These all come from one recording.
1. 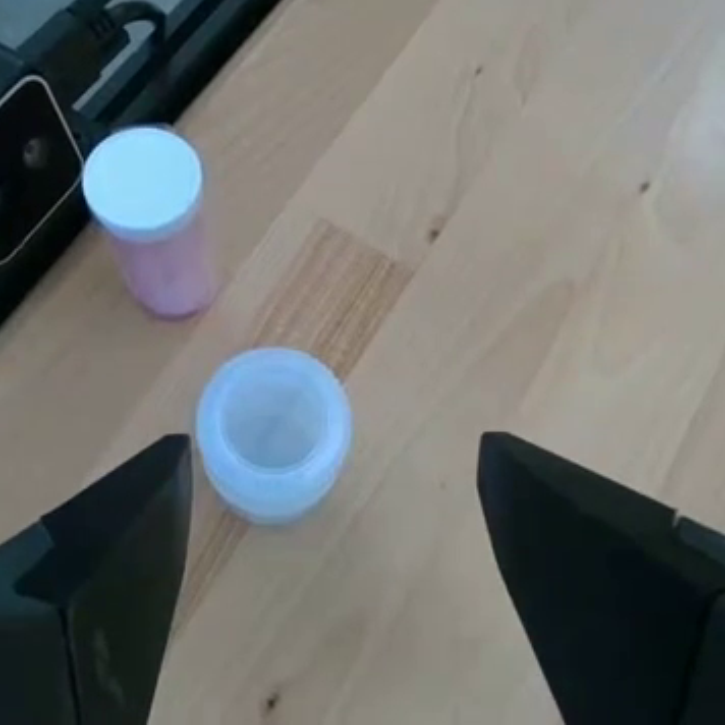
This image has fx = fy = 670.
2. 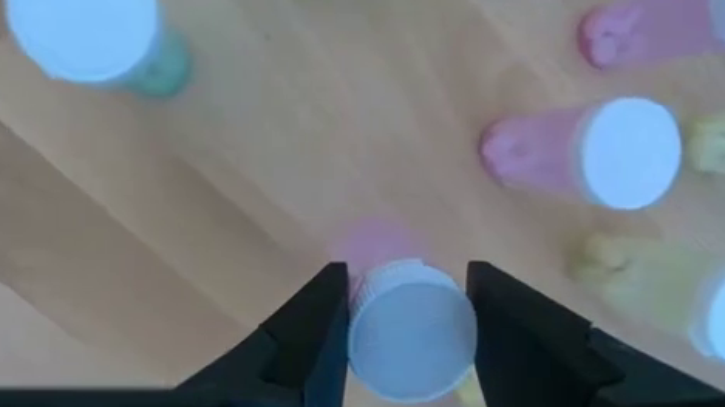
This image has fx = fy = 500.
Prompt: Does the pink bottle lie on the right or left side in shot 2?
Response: right

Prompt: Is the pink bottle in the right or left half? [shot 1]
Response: left

